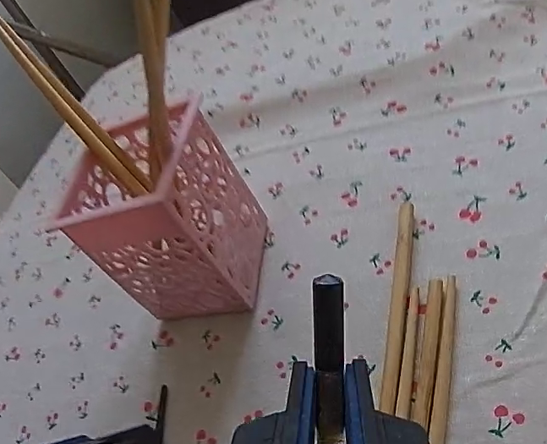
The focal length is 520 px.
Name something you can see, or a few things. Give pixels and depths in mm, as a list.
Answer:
- pink perforated plastic basket [178, 234]: 244 mm

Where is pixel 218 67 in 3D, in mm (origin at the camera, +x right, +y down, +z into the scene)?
(-53, -145, 473)

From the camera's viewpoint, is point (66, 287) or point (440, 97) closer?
point (440, 97)

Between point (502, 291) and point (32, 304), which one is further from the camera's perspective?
point (32, 304)

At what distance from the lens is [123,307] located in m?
0.340

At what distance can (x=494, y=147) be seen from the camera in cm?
29.2

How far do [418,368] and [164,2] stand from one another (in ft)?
0.661

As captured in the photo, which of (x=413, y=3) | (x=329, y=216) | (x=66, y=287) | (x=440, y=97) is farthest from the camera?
(x=413, y=3)

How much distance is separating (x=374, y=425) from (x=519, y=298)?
0.169m

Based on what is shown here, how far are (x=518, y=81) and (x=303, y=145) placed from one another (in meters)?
0.156

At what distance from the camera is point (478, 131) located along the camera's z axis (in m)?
0.304

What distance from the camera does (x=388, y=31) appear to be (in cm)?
39.9

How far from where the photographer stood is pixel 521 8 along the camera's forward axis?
35.7 cm

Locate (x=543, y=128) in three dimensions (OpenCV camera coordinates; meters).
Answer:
(0.163, -0.060, 0.284)

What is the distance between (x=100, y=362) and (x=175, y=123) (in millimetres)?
161

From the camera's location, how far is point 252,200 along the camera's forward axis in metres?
0.316

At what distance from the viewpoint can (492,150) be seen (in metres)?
0.291

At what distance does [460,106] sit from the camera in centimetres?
32.3
